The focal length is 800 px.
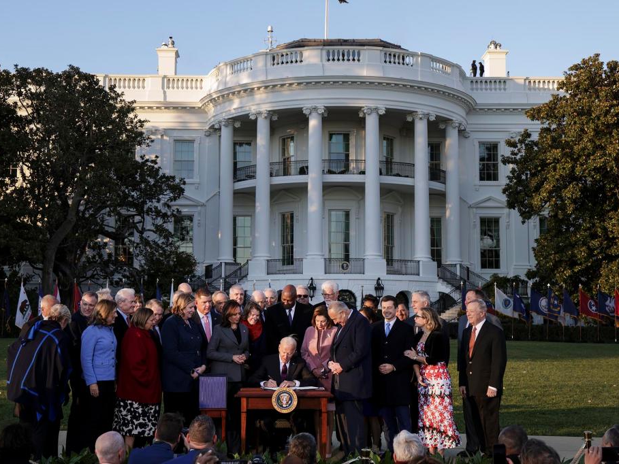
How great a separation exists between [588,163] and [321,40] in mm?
16354

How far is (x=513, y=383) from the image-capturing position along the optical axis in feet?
51.3

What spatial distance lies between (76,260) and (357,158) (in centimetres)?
1302

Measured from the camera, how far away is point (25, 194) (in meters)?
29.7

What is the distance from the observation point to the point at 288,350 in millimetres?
9078

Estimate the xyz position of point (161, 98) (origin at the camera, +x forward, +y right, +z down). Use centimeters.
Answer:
(3847, -712, -645)

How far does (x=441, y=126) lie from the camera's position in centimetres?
3607

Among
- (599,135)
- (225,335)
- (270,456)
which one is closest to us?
(270,456)

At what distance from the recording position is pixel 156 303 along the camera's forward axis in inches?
381

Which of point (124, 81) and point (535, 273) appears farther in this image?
point (124, 81)

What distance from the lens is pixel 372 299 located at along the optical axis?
35.7 feet

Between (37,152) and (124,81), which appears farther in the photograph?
(124,81)

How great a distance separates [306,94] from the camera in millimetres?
33969

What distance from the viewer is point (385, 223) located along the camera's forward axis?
121 feet

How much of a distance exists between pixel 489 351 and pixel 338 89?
2597 centimetres

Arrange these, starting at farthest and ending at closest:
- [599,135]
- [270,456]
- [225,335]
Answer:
[599,135]
[225,335]
[270,456]

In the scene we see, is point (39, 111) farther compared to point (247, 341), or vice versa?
point (39, 111)

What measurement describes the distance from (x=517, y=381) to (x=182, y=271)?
18.6 metres

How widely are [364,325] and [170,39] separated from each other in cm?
3514

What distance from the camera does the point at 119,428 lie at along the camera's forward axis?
855cm

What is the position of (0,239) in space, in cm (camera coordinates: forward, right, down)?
(2721, -1055, 24)

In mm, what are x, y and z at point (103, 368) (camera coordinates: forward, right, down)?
(8562, -2207, 1465)

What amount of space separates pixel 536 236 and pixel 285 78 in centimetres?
1451
